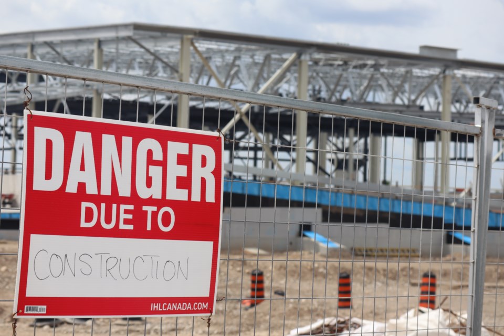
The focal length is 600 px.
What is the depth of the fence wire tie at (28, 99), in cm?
311.1
